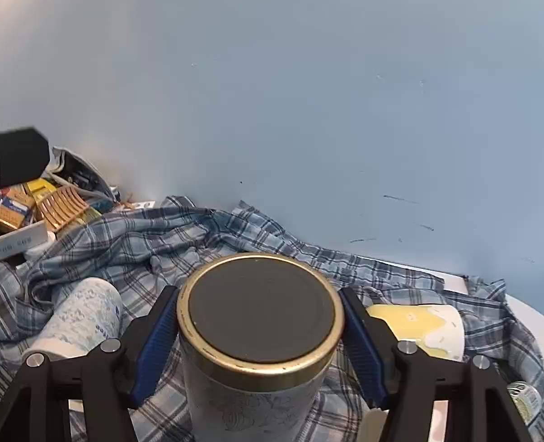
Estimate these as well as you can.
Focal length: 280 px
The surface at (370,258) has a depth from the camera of 46.0 cm.
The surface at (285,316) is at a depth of 10.4 cm.
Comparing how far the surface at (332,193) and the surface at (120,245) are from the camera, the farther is the surface at (332,193).
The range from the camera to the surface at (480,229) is 37.4 cm.
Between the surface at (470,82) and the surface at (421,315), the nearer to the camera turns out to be the surface at (421,315).
